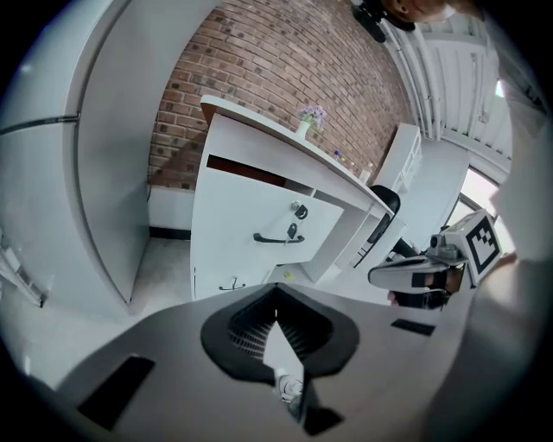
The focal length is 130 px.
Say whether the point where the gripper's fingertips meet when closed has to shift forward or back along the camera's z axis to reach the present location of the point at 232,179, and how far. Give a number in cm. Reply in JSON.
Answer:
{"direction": "forward", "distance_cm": 16.4}

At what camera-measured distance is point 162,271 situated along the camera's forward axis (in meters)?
0.545

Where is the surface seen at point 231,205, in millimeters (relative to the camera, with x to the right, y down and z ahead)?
(-108, -34, 305)

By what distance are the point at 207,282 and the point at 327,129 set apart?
121.1 cm

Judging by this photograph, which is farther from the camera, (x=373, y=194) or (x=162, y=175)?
(x=162, y=175)

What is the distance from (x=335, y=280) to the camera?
1.062m

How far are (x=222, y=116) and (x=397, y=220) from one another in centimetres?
167.9

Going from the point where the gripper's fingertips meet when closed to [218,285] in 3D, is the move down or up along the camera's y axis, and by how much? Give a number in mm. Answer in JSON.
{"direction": "down", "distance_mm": 207}

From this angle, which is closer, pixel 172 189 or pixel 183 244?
pixel 172 189

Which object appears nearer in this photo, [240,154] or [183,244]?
[240,154]

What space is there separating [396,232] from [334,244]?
0.928m

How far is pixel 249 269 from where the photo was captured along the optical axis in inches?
18.78

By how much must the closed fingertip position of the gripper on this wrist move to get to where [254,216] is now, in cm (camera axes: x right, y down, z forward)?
(-6.7, -6.1, 24.1)

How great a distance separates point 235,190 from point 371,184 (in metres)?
1.889

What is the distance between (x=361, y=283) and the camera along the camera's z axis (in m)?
1.157

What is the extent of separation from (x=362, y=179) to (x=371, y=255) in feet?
3.227

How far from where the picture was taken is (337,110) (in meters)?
0.786

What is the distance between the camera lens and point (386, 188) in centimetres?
120.9

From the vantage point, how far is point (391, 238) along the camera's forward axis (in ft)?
3.763

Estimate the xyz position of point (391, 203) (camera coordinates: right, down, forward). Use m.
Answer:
(1.257, -0.171, 1.150)

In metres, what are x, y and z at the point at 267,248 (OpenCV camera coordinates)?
(-0.031, 0.102, 0.449)

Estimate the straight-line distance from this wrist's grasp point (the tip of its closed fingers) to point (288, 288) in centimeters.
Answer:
1.3

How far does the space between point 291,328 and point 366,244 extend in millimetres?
1657

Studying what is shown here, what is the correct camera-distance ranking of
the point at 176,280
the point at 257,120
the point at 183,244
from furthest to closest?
the point at 183,244, the point at 176,280, the point at 257,120

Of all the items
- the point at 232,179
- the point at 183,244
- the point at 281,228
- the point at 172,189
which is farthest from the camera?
the point at 183,244

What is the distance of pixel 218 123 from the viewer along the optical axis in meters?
0.198

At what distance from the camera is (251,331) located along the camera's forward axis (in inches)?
2.76
